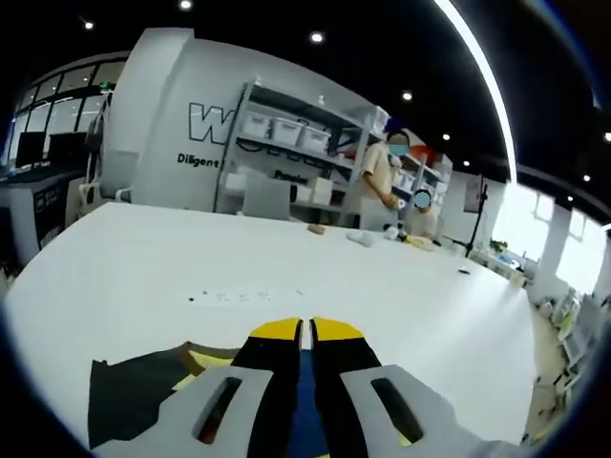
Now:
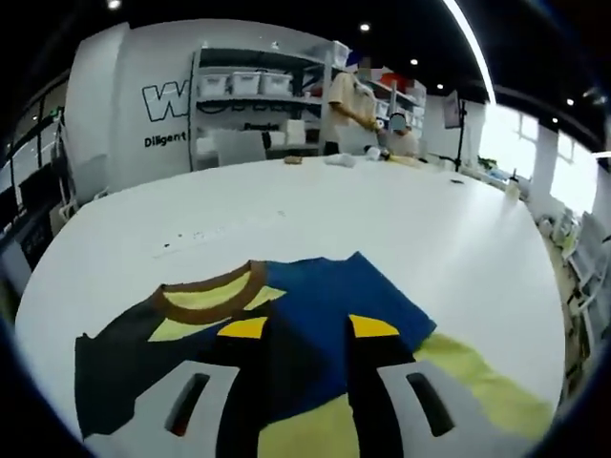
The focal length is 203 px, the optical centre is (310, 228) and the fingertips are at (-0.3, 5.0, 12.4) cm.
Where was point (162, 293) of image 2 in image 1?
[188, 350]
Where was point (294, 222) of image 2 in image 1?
[310, 303]
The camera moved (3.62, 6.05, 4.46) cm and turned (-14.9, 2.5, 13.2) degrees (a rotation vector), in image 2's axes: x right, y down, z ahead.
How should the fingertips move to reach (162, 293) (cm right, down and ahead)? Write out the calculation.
In image 1: (188, 350)
Lens distortion: too large to triangulate
Depth by eye ≈ 17.6 cm
Right of the camera ≈ -16.6 cm
Down from the camera ≈ 7.3 cm
From the fingertips = (right, down, depth) − fingertips = (-16.6, 7.3, 17.6) − (-0.3, 5.0, 12.4) = (-16.3, 2.3, 5.2) cm
Between the fingers? no
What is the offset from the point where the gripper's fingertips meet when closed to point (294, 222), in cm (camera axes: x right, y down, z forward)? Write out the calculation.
In image 1: (310, 303)
Lens distortion: too large to triangulate
Depth by eye ≈ 36.1 cm
Right of the camera = (x − centre x) × depth ÷ focal length = (294 − 310) × 36.1 ÷ 203 = -2.8 cm
Down from the camera = (y − centre y) × depth ÷ focal length = (222 − 228) × 36.1 ÷ 203 = -1.1 cm
From the fingertips = (right, down, depth) − fingertips = (-2.8, -1.1, 36.1) − (-0.3, 5.0, 12.4) = (-2.5, -6.1, 23.7) cm
Between the fingers? no
